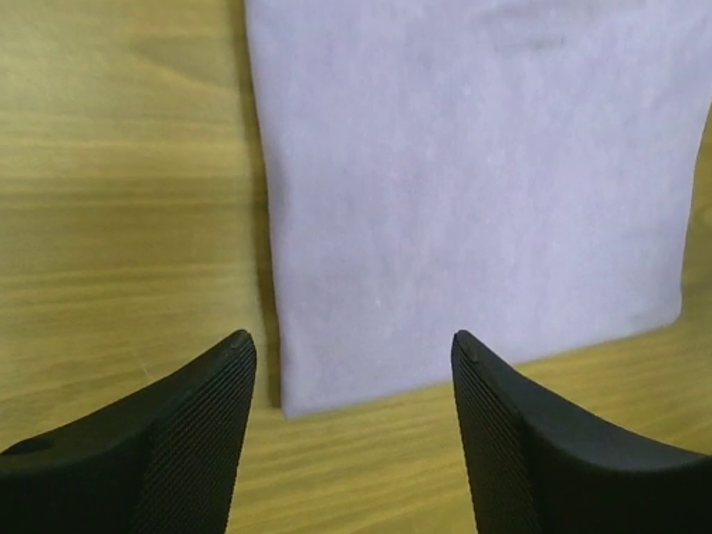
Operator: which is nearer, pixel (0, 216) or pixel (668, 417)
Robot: pixel (0, 216)
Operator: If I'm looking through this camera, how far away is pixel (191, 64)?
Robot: 20.6 centimeters
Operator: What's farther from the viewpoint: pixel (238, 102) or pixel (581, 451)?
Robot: pixel (238, 102)
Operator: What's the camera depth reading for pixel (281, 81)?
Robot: 20.9 centimeters
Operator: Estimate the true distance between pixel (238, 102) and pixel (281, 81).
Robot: 2.0 centimeters
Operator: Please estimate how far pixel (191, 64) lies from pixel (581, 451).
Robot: 19.2 centimeters
